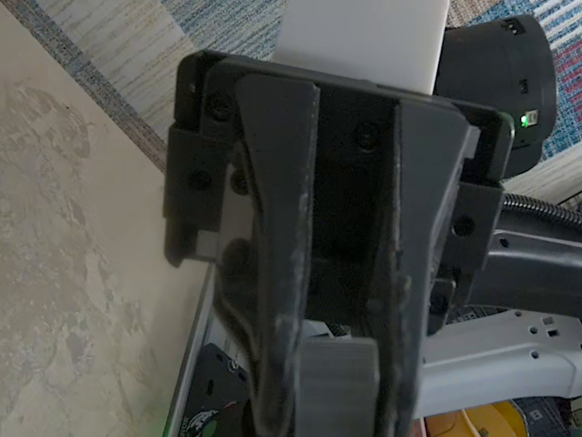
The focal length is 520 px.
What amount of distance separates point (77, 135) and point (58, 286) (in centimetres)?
15.4

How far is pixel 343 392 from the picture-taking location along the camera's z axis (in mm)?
84

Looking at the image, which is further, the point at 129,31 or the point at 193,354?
the point at 129,31

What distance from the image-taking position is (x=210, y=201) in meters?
0.160

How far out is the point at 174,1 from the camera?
0.561 m

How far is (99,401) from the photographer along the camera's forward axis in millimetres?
418

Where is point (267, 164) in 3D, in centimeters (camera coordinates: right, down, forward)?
(-0.4, -1.1, 10.8)

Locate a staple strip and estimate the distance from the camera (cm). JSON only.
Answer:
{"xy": [337, 384], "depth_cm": 8.4}

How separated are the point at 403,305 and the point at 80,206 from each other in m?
0.450

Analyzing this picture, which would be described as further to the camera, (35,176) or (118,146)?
(118,146)

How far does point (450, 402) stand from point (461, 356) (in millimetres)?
42

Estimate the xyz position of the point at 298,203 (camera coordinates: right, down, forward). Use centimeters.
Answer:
(0.2, -0.3, 10.1)

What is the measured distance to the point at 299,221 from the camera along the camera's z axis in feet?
0.321

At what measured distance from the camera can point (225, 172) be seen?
153mm

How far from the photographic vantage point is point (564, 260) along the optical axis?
0.288 m

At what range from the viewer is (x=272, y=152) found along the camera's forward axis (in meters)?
0.111

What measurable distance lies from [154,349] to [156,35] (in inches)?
12.32

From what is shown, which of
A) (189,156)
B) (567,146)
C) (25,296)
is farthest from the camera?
(567,146)
